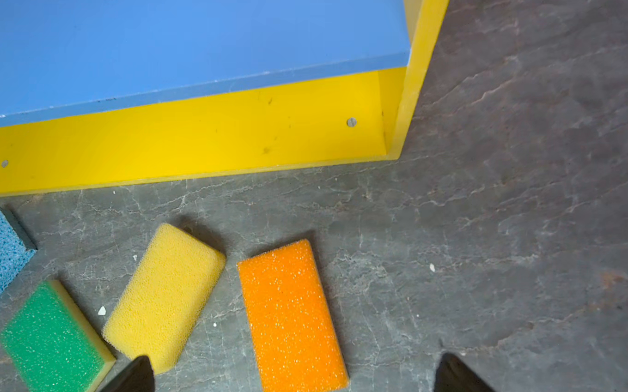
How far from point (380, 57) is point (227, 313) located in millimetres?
241

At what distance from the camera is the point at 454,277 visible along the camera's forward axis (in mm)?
274

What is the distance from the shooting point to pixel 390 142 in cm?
28.2

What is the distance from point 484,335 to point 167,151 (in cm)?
34.1

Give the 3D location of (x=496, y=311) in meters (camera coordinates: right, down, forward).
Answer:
(0.146, 0.088, 0.264)

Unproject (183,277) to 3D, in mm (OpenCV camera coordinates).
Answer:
(-121, 70, 277)

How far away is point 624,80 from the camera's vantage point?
30.1 cm

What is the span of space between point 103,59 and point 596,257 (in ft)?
1.298

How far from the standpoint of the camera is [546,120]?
30.0 cm

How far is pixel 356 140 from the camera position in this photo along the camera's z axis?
1.006ft

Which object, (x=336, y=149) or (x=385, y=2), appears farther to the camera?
(x=336, y=149)

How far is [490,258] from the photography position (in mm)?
275

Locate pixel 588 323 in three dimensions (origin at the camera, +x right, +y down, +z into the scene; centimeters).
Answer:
(20.8, 9.1, 25.4)

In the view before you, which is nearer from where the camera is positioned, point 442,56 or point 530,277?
point 530,277

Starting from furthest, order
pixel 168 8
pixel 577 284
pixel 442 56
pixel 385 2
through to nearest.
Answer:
pixel 442 56
pixel 577 284
pixel 168 8
pixel 385 2

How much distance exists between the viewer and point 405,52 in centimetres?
17.4

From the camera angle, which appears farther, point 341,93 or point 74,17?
point 341,93

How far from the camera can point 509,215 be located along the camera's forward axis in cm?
28.3

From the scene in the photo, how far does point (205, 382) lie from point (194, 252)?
0.111 metres

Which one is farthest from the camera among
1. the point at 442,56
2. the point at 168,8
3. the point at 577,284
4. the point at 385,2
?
the point at 442,56

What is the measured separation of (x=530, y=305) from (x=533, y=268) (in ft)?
0.090

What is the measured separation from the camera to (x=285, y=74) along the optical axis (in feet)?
0.601

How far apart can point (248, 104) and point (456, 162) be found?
21.4 centimetres
